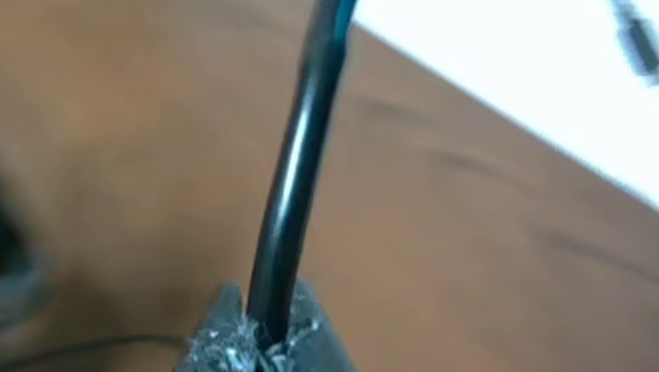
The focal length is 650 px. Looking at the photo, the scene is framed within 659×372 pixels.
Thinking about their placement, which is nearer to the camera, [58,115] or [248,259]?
[248,259]

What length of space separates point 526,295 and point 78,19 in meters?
0.529

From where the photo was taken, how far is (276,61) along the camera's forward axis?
66.8cm

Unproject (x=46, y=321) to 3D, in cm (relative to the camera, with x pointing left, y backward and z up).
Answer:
(20.5, -45.9, -9.8)

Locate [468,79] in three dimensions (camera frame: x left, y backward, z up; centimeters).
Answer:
(-13.8, -67.2, 10.9)

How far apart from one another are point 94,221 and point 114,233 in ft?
0.071

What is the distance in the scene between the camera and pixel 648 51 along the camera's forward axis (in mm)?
529

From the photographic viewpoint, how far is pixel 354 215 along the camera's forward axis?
21.70 inches

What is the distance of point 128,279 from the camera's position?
488 mm

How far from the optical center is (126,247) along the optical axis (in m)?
0.506

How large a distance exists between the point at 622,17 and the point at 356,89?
0.239 meters

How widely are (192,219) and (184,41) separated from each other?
0.777 feet

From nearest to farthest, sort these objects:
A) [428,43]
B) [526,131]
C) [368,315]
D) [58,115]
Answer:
1. [368,315]
2. [58,115]
3. [526,131]
4. [428,43]

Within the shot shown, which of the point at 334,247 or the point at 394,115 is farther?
the point at 394,115

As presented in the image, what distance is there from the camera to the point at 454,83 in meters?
0.669

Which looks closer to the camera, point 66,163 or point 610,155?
point 66,163

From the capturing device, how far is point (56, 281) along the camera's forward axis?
18.89 inches

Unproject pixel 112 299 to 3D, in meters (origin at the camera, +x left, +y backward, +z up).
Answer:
(0.161, -0.476, -0.084)

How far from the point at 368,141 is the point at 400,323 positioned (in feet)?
0.591

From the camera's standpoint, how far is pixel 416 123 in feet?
2.056

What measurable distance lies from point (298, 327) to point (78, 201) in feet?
1.618

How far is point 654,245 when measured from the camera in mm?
563

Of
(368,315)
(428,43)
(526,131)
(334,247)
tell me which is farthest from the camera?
(428,43)
